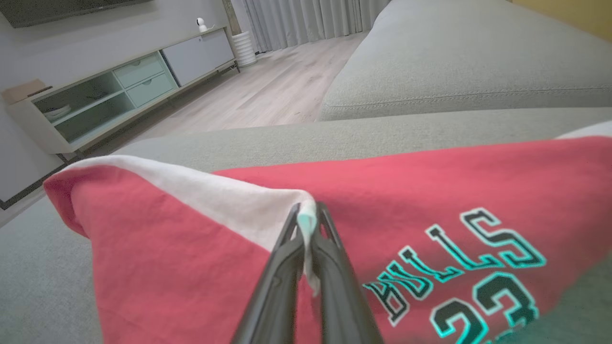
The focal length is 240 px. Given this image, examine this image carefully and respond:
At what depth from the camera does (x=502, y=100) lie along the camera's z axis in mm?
351

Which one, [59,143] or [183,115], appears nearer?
[59,143]

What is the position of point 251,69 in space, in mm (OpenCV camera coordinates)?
(-643, -1425, 2751)

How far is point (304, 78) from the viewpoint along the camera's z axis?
1935mm

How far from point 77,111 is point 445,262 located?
2.210 metres

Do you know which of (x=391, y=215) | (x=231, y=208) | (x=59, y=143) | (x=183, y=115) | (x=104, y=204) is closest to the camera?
(x=391, y=215)

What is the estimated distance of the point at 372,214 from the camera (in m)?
0.100

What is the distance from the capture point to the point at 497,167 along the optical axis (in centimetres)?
9.5

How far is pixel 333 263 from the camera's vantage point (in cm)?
6.9

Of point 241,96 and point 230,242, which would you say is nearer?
point 230,242

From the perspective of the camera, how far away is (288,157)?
0.809ft

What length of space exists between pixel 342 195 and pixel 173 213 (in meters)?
0.091

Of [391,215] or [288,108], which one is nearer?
[391,215]

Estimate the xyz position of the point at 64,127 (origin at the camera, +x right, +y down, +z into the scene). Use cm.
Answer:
(-162.8, -43.1, 151.5)

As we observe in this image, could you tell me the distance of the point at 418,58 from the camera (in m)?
0.464

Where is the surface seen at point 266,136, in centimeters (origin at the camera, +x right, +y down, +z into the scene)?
(-5.4, -7.4, 31.7)

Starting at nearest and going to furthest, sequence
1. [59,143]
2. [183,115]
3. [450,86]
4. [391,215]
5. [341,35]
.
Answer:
1. [391,215]
2. [450,86]
3. [59,143]
4. [183,115]
5. [341,35]

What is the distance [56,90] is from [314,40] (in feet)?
9.625

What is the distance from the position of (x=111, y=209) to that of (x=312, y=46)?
3.429 m

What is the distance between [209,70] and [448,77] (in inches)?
101.13

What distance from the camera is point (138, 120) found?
2198mm

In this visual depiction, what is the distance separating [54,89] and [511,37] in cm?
222.2

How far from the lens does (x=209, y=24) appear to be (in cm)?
261.8
